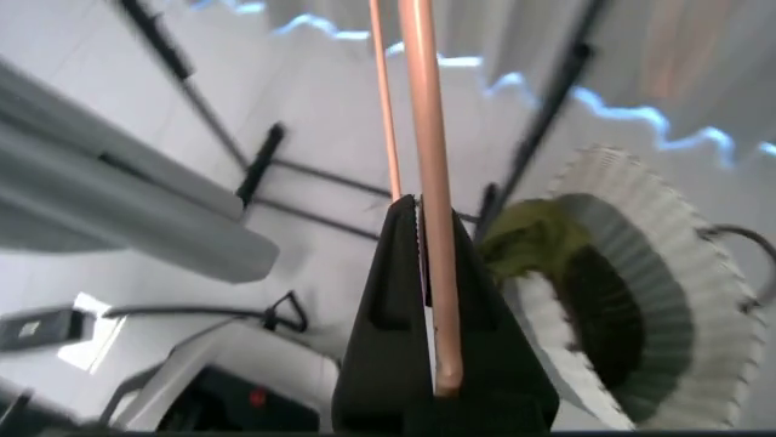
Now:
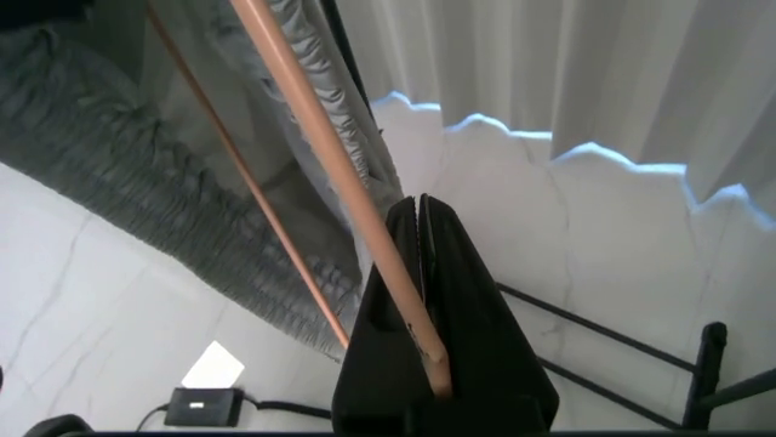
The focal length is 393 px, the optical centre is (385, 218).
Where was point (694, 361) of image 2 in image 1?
[473, 213]
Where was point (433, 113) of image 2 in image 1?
[256, 15]
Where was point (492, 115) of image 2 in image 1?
[321, 15]
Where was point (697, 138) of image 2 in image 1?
[482, 31]
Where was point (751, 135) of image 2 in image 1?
[511, 24]
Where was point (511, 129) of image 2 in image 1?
[338, 29]
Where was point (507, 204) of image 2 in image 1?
[333, 102]
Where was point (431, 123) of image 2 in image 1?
[258, 25]
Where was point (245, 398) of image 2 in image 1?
[86, 317]
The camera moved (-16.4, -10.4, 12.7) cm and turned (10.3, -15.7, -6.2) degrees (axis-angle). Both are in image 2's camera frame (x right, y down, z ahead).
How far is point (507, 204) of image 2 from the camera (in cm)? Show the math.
In image 1: (333, 102)
Lens distortion: small
With the camera's turn undone = (333, 102) rotated by (-10.3, 15.7, 6.2) degrees = (450, 177)
Disparity in x = 450 - 507 = -57 px
Pixels from centre = 450 - 385 = 65 px
Depth = (focal length * move right - pixels from centre * move ahead) / disparity = (393 * (-16.4) - 65 * 12.7) / (-57) = (-6445.2 - 825.5) / (-57) = -7270.7 / (-57) = 127.6 cm
